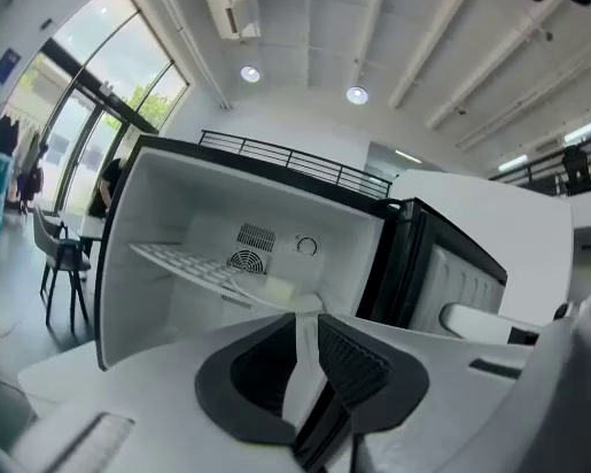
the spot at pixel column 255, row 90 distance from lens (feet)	13.8
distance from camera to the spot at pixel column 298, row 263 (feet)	1.3
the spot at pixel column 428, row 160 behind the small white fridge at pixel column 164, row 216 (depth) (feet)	12.2
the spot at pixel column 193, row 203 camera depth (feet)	1.2
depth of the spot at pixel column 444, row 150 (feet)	12.8
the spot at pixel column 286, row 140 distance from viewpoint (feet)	14.2
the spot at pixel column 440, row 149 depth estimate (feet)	12.9
